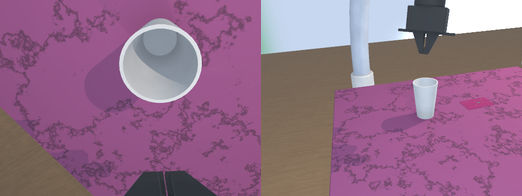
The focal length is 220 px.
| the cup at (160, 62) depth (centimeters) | 25 |
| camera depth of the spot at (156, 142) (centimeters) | 33 |
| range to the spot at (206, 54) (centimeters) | 26 |
